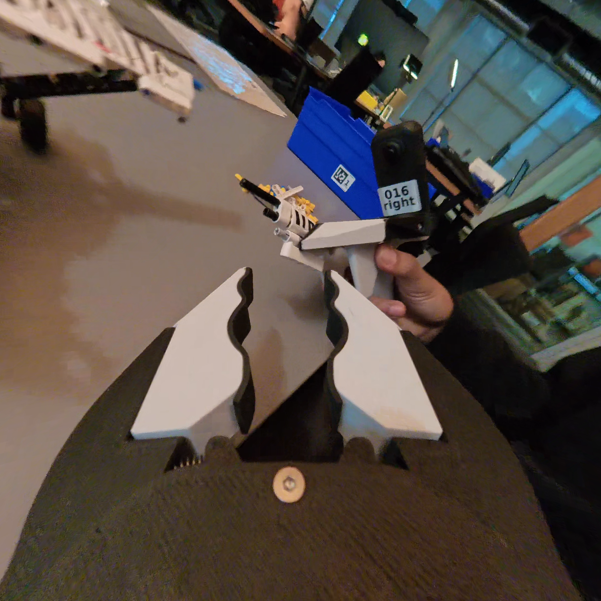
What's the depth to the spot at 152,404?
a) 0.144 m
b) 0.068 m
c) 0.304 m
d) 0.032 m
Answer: b
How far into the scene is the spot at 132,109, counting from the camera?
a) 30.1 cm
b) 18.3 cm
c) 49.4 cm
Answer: a
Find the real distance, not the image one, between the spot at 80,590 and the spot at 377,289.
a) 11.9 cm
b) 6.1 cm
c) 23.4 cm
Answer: c
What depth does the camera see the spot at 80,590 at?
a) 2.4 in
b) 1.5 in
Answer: b
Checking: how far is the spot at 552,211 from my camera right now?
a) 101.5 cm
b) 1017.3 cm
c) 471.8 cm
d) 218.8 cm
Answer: d
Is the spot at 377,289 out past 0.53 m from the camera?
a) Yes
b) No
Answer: b
